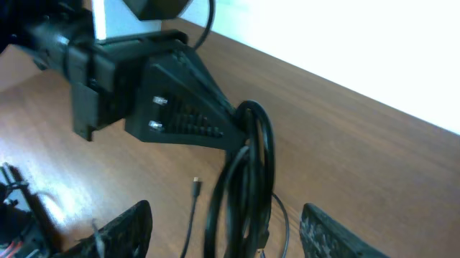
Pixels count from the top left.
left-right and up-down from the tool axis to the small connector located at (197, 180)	6.6 cm to the left, then 22.7 cm down
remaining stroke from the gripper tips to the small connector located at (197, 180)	32.4 cm
